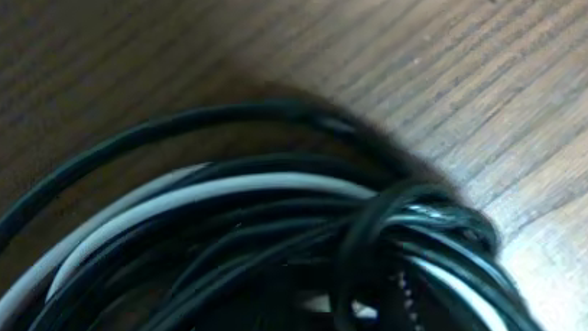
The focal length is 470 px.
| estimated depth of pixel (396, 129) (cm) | 10.9 |
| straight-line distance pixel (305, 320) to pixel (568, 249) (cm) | 6.9 |
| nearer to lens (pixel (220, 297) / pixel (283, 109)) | pixel (220, 297) |
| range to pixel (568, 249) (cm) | 11.5 |
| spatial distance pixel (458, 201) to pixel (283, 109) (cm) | 4.7 |
